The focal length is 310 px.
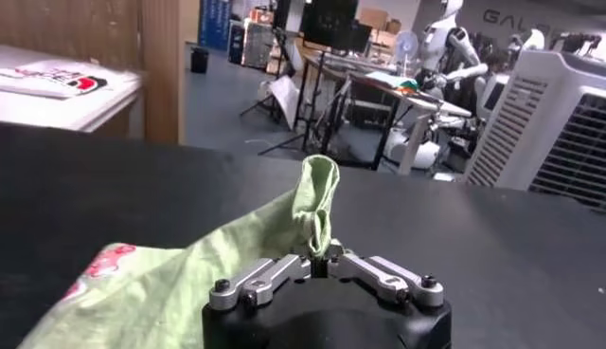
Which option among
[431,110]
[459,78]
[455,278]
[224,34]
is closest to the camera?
[455,278]

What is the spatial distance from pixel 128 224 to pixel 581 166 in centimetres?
151.1

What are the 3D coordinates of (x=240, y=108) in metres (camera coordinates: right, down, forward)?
(-0.735, -0.773, 3.612)

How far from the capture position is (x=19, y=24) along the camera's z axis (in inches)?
42.06

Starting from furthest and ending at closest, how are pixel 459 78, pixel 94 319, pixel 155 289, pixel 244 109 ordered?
1. pixel 244 109
2. pixel 459 78
3. pixel 155 289
4. pixel 94 319

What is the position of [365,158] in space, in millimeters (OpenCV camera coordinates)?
(599, -161, 3032)

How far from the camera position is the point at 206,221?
16.17 inches

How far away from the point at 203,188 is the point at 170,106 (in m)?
0.657

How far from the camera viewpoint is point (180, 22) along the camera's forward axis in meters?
0.860

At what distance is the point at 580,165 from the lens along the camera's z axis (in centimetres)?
117.8

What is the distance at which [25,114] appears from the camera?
1.907 ft

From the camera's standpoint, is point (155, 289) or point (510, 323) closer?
point (155, 289)

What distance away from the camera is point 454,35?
2498 mm

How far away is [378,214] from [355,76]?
1816mm

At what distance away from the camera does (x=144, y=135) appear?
1167mm

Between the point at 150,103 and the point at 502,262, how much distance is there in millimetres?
1154

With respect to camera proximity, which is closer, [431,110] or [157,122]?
[157,122]

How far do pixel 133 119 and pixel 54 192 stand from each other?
0.767 m

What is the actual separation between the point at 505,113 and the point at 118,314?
5.326ft

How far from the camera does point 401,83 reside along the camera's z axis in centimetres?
184.1

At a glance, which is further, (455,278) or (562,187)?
(562,187)

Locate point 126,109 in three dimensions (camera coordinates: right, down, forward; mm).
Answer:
(-596, -221, 1042)

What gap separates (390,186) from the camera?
2.070ft
